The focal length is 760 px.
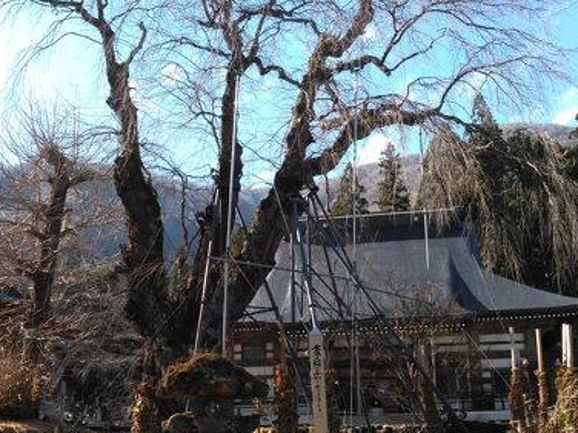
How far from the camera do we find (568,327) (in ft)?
35.5

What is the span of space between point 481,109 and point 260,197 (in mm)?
4274

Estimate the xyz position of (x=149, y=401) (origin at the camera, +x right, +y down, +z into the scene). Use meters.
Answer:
(-1.51, 2.01, 8.13)

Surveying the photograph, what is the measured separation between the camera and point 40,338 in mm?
15742

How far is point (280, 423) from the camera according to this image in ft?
25.5

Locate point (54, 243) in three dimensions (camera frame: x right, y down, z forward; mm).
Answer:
(-5085, 582, 16316)

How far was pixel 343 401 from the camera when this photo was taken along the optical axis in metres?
19.4

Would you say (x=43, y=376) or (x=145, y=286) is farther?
(x=43, y=376)

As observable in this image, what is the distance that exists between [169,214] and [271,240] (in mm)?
3448

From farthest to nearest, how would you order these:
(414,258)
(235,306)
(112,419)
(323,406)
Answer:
(414,258) → (112,419) → (235,306) → (323,406)

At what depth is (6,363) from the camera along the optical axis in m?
15.0

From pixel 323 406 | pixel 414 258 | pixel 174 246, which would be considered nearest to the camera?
pixel 323 406

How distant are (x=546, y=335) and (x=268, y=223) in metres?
19.1

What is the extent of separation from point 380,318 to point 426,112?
3233 millimetres

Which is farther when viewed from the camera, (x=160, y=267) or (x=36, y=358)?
(x=36, y=358)

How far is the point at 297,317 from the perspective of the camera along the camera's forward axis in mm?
21089

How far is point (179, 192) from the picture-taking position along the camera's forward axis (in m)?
13.4

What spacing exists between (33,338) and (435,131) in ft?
33.7

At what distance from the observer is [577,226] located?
7.99m

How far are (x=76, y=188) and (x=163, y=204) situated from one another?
308 centimetres

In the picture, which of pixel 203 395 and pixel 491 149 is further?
pixel 491 149

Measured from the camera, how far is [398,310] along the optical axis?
59.6 feet

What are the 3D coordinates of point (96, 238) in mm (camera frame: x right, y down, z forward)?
(-4927, 569, 19252)
